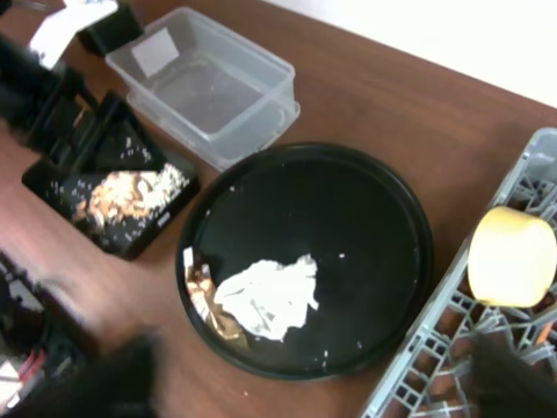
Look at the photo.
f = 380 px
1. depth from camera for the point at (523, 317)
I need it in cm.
43.6
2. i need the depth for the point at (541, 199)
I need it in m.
0.509
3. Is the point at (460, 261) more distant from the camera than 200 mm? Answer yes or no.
Yes
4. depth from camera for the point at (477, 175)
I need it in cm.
56.6
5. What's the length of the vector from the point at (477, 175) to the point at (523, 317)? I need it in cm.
22.6
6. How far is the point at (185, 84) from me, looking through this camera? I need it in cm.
77.9
